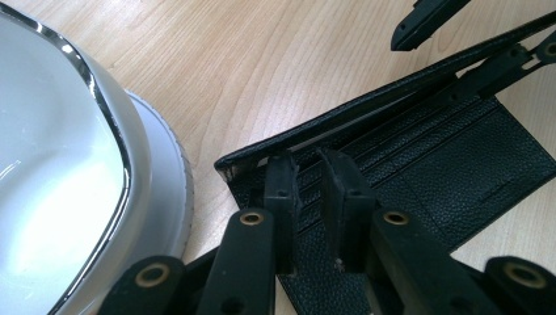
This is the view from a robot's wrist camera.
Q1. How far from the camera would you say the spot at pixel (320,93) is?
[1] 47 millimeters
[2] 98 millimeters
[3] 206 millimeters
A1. 3

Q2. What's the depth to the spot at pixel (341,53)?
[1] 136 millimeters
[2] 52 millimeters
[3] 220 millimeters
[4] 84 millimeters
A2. 3

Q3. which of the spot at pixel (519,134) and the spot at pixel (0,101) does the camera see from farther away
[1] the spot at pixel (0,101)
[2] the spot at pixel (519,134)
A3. 2

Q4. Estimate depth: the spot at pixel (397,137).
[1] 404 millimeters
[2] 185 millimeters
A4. 2

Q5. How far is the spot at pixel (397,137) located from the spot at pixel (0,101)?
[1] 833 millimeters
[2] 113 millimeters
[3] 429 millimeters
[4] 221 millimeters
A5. 4

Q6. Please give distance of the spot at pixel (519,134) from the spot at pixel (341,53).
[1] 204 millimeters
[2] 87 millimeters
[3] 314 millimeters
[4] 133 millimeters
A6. 4

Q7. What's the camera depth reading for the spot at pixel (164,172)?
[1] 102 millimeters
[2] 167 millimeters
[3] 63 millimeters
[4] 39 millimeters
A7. 2

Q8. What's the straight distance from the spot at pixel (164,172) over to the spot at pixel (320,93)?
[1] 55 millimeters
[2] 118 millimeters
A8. 2

